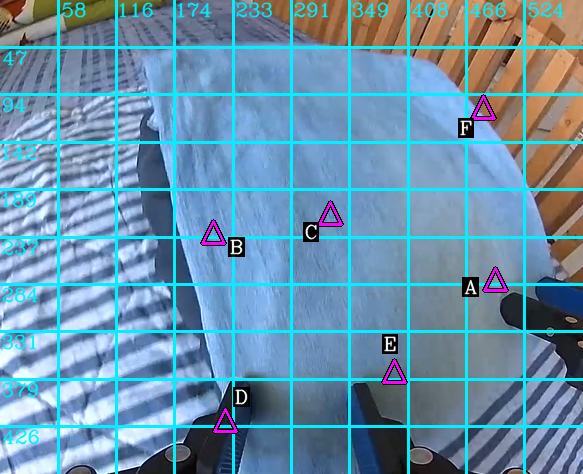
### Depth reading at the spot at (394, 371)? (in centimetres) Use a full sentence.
Seen from the camera, the spot at (394, 371) lies at a depth of 13.0cm.

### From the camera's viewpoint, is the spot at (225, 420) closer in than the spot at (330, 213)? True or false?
True

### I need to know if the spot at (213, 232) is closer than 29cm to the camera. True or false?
True

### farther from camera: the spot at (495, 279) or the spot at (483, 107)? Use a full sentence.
Comparing how far the spot at (495, 279) and the spot at (483, 107) are from the camera, the farther is the spot at (483, 107).

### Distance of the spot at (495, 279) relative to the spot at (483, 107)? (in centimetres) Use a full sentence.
The Euclidean distance from the spot at (483, 107) to the spot at (495, 279) measures 38.2cm.

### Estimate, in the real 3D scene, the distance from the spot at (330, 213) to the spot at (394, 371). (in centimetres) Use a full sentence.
In the real scene, the spot at (330, 213) and the spot at (394, 371) are separated by 7.5cm, point to point.

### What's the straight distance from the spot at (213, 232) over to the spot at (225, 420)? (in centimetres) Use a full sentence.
Measured point to point, the spot at (213, 232) and the spot at (225, 420) are 8.0cm apart.

